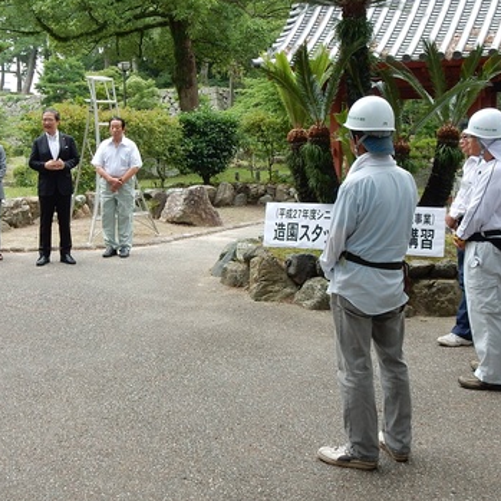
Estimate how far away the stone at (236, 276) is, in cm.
732.8
